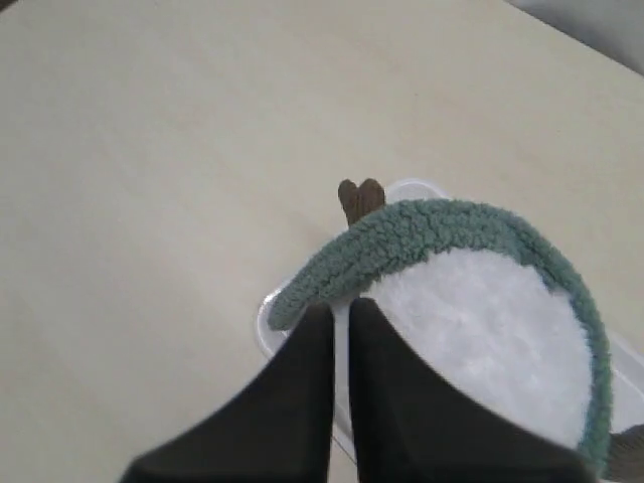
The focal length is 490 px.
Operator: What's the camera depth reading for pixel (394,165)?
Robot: 44.3 centimetres.
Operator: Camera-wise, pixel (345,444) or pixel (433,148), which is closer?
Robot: Pixel (345,444).
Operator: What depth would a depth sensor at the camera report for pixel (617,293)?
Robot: 38.0 centimetres.
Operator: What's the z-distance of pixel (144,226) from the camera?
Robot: 43.7 centimetres.
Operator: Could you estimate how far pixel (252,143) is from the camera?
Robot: 46.4 centimetres.
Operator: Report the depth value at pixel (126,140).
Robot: 47.6 centimetres.
